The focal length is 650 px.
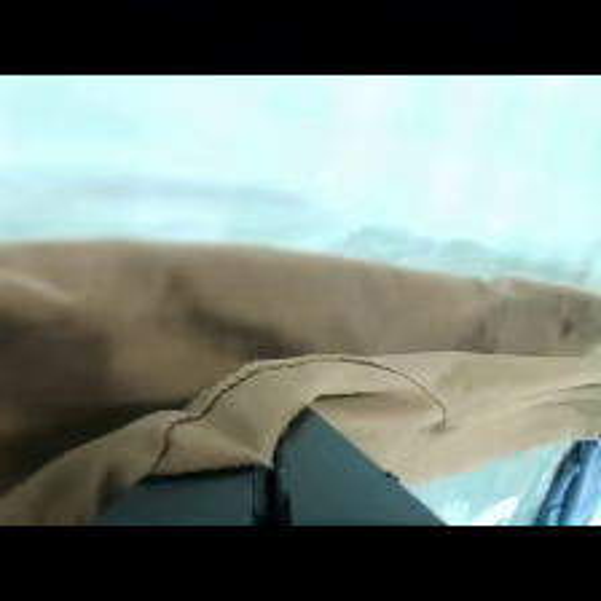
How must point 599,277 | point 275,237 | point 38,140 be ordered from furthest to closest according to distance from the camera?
point 599,277 > point 275,237 > point 38,140

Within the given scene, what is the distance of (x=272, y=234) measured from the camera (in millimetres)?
248

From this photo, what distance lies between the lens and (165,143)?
19.8cm

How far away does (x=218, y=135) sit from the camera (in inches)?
8.30

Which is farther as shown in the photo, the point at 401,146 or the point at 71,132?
the point at 401,146

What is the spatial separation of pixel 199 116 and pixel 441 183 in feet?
0.505

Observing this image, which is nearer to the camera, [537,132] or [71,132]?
[71,132]

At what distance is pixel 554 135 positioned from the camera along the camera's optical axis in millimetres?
383

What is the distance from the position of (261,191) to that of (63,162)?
0.077 m

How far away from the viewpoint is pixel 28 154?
0.170m

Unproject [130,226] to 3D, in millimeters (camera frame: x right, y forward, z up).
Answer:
(-47, 201, 26)

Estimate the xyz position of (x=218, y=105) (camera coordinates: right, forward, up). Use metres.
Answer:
(-0.020, 0.206, 0.066)

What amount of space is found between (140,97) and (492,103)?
0.204 meters

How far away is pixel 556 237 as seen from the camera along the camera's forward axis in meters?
0.443

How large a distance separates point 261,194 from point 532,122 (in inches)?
7.97

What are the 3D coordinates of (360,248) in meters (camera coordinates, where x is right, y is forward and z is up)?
(0.036, 0.291, 0.028)

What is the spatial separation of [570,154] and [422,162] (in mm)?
161

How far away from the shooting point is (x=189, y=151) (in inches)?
8.08

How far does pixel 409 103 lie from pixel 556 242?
222mm

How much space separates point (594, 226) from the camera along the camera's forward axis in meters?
0.485

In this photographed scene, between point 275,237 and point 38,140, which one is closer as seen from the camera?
point 38,140

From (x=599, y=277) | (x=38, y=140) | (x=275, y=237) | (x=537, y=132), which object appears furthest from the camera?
(x=599, y=277)

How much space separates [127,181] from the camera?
194 mm
